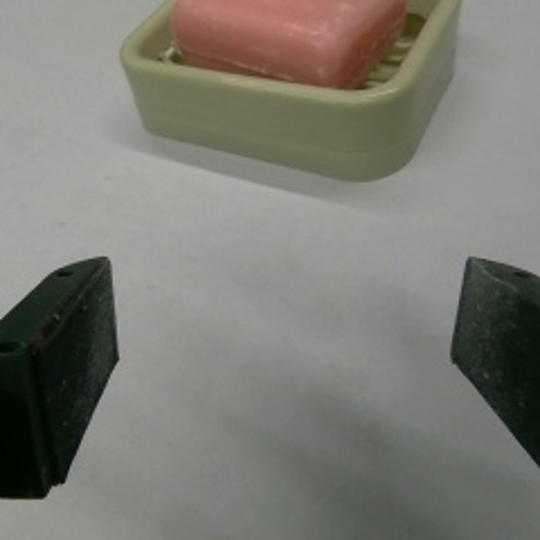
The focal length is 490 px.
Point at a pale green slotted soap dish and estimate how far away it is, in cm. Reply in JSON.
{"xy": [338, 133], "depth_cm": 16.2}
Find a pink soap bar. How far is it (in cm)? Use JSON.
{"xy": [309, 41], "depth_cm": 15.9}
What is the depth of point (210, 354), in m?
0.149
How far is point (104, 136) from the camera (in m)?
0.221
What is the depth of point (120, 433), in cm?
14.0
